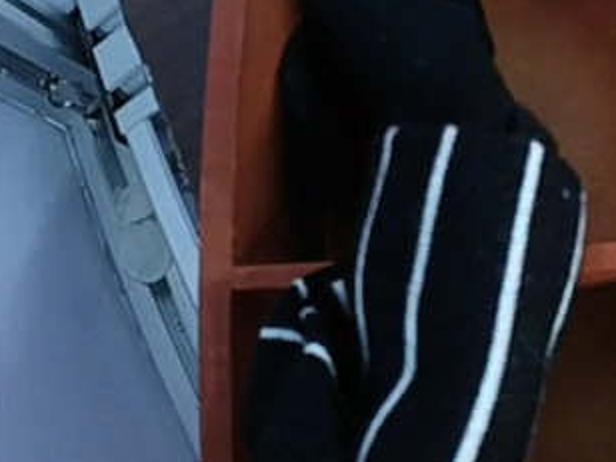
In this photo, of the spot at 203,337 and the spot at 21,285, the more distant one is the spot at 21,285.
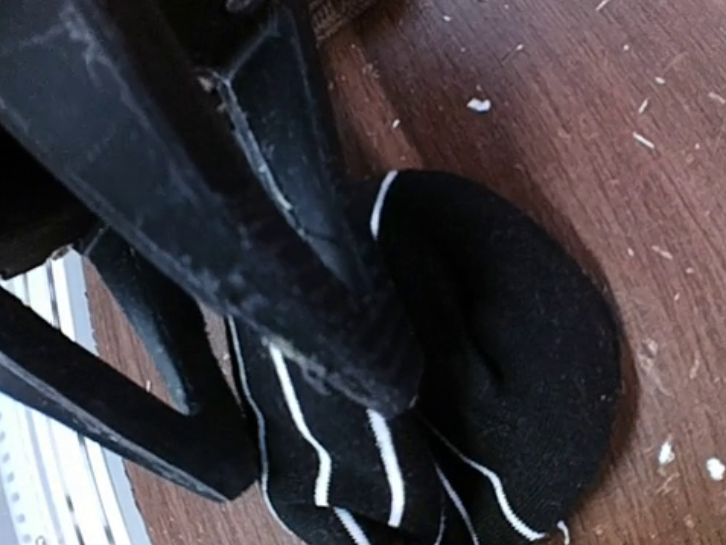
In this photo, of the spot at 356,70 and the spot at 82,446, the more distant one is the spot at 82,446.
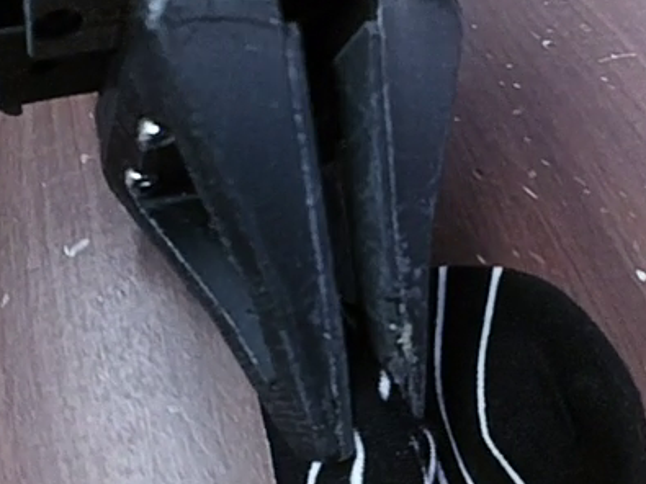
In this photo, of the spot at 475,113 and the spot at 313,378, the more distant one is the spot at 475,113.
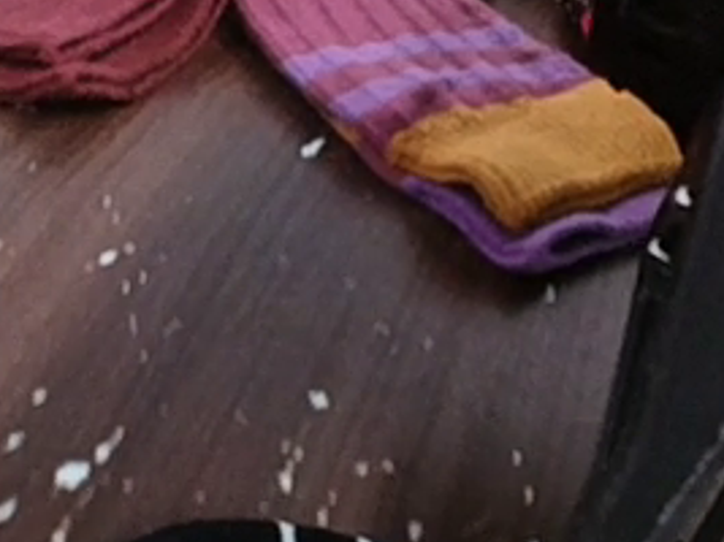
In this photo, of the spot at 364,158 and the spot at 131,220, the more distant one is the spot at 364,158.
